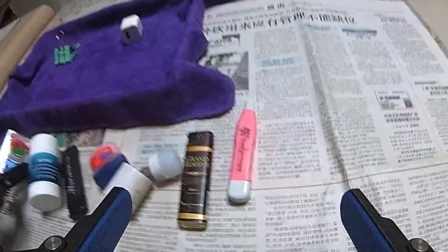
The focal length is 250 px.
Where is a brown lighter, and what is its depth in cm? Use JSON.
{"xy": [195, 178], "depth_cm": 18.4}
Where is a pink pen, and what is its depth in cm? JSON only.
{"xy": [239, 191], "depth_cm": 17.3}
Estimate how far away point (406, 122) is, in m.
0.189
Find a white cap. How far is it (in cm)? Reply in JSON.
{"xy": [166, 165], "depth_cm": 18.5}
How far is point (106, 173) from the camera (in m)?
0.188
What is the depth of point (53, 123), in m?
0.237
